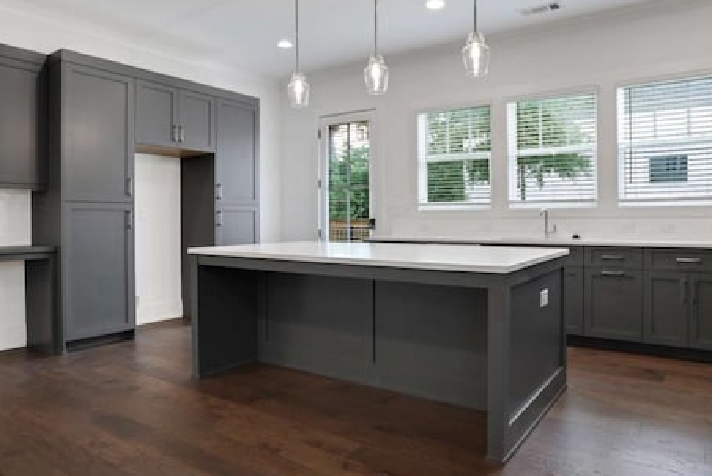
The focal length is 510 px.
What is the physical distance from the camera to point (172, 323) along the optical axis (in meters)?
5.49

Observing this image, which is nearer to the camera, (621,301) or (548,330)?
(548,330)

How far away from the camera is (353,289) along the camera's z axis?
11.1 ft

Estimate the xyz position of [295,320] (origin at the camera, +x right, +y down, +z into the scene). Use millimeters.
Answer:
(-431, 595, 3733)

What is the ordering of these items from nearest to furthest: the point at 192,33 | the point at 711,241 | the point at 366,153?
the point at 711,241, the point at 192,33, the point at 366,153

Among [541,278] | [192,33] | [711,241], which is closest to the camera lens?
[541,278]

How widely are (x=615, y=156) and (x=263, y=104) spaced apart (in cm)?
433

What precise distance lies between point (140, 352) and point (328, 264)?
232 centimetres

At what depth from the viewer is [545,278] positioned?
9.60 ft

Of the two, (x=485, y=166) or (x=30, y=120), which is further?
(x=485, y=166)

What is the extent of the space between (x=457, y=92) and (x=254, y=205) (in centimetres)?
261

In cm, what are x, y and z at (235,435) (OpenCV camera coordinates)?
(-61, 101, 266)

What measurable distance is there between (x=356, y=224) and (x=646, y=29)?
3670mm

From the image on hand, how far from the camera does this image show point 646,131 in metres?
4.50

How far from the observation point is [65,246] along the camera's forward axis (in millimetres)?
4307

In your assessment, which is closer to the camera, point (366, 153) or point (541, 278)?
point (541, 278)

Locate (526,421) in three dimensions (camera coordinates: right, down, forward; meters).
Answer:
(0.88, 0.94, 2.60)

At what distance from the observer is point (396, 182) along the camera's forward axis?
6025 millimetres

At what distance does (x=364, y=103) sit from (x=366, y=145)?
512 mm

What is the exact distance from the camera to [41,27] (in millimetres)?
4627

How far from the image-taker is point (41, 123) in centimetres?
439

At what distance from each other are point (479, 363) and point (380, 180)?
3.56m

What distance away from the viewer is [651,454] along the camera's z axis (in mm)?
2372
